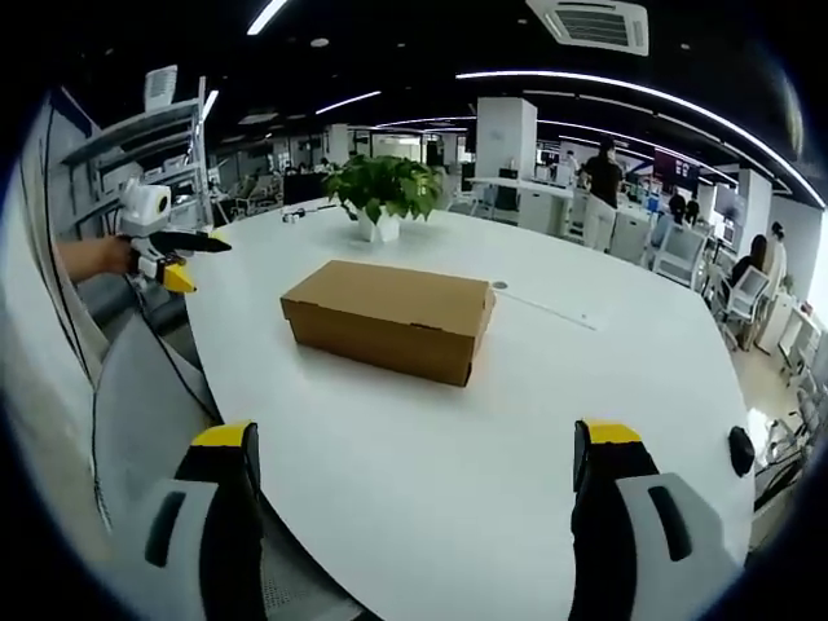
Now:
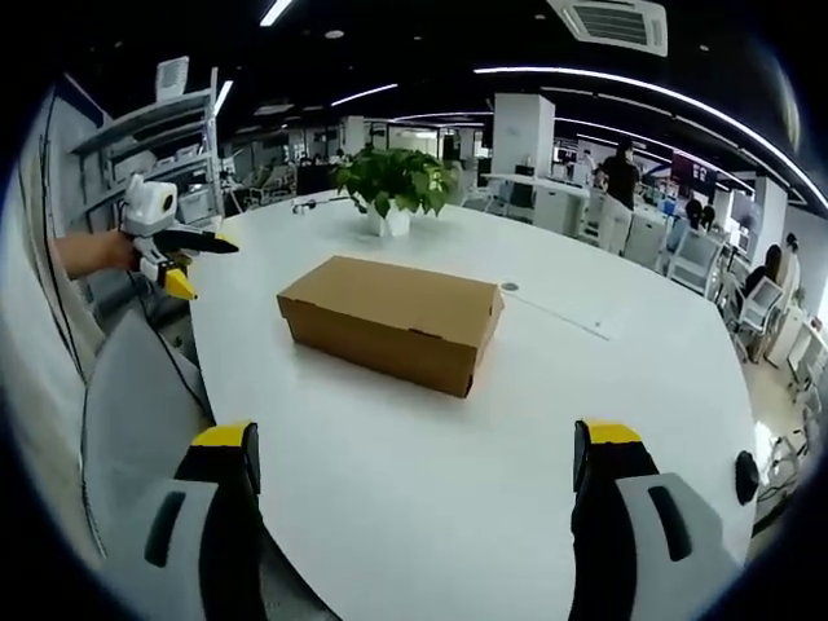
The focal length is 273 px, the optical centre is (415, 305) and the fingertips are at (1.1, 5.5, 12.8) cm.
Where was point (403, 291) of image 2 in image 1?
[401, 290]
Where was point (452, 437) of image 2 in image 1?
[452, 426]
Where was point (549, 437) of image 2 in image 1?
[545, 423]
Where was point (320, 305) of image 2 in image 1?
[323, 306]
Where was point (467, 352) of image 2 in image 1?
[466, 342]
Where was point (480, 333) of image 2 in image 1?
[476, 324]
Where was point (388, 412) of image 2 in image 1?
[390, 405]
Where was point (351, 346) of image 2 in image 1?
[354, 344]
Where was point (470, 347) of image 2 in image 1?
[469, 337]
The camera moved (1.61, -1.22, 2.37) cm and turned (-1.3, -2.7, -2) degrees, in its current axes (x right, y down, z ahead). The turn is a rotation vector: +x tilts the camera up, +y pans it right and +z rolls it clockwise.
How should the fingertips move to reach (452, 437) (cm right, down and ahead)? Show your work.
Same point in image 1: (452, 426)
Lens distortion: too large to triangulate
Depth ≈ 28.5 cm
Right of the camera ≈ 4.2 cm
Down from the camera ≈ 15.1 cm
From the fingertips = (right, down, depth) - fingertips = (4.2, 15.1, 28.5) - (1.1, 5.5, 12.8) = (3.1, 9.6, 15.7) cm
Between the fingers? no
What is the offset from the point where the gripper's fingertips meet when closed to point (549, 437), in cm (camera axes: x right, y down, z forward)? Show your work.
Same point in image 1: (545, 423)
Lens distortion: too large to triangulate
Depth ≈ 27.2 cm
Right of the camera ≈ 16.1 cm
Down from the camera ≈ 15.9 cm
From the fingertips = (right, down, depth) - fingertips = (16.1, 15.9, 27.2) - (1.1, 5.5, 12.8) = (15.0, 10.4, 14.4) cm
Between the fingers? no
